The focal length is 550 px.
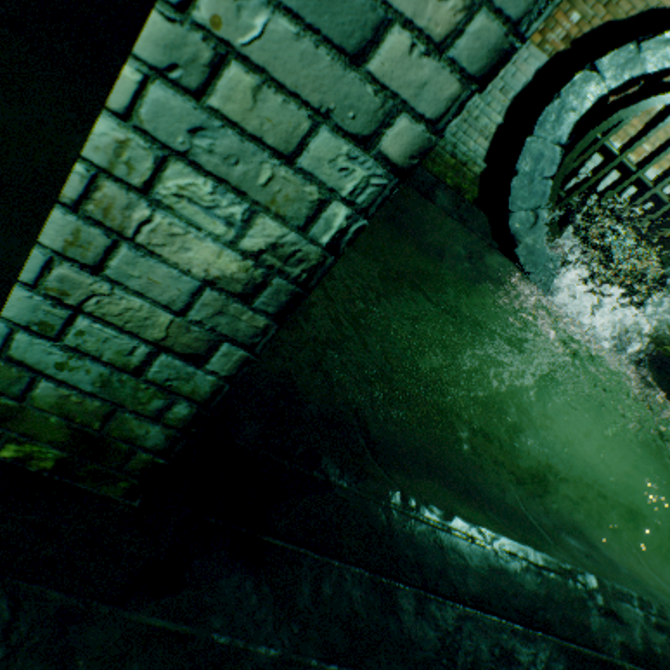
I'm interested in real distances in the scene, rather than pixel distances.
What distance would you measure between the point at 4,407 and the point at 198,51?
0.84 m

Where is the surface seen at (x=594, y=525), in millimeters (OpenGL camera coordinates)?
(1855, -1348, -3830)

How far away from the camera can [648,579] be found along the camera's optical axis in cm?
352

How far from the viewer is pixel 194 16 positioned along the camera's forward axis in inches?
30.3

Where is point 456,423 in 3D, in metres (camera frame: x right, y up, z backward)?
(0.84, -0.59, -3.74)

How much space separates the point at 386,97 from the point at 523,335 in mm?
5449

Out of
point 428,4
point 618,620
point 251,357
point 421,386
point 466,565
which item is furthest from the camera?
point 421,386

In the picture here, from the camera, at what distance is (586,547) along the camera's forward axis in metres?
3.36

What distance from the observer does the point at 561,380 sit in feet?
19.2

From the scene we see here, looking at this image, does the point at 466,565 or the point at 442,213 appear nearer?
the point at 466,565

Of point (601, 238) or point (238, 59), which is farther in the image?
point (601, 238)

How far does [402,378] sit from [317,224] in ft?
10.3

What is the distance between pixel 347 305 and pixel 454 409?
3.71 feet

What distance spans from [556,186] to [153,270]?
565 centimetres

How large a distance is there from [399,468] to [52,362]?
6.34 ft

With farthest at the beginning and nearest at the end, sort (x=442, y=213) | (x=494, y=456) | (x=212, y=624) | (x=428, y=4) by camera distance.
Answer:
(x=442, y=213)
(x=494, y=456)
(x=212, y=624)
(x=428, y=4)

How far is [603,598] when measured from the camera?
270 cm

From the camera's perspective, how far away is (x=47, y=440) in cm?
129

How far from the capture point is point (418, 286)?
17.0ft

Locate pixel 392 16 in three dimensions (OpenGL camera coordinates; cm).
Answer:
(8, 45, -75)

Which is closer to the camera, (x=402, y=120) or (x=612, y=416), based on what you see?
(x=402, y=120)

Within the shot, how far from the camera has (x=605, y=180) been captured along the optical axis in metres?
5.94

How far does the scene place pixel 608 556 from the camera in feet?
11.4
